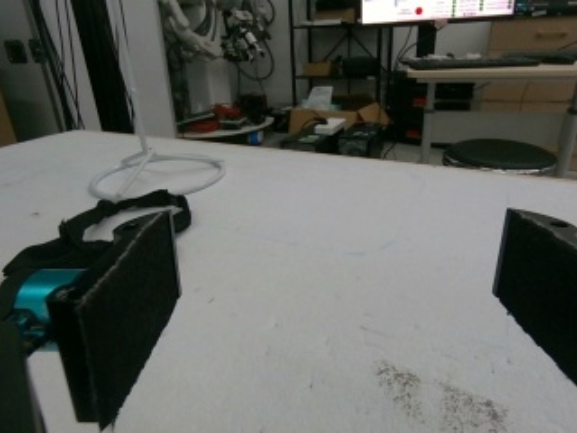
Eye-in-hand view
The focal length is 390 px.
How far into the scene is pixel <141, 266>, counting from the camera? Tell me briefly. I'd estimate 8 cm.
Less than 700 cm from the camera: is that where pixel <303, 83> is? (Y/N) Y
In this image, which is closer: pixel <366, 49> or pixel <145, 390>? Tell me briefly. Pixel <145, 390>, by the look of it.
How far back from the lens is pixel <237, 136>? Tell me briefly. Depth: 295 cm.
